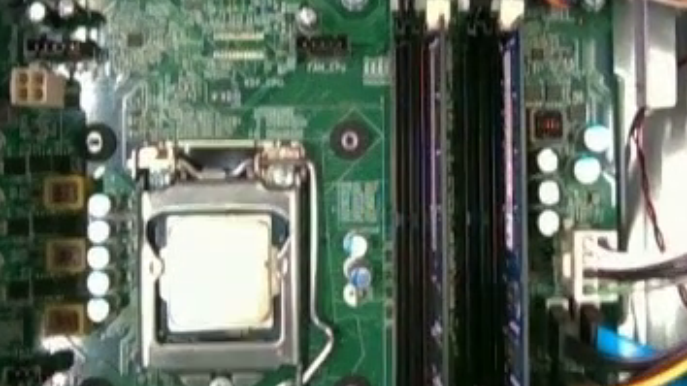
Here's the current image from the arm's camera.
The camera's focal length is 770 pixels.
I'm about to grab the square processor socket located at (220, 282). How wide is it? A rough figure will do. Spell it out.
thirty-three millimetres
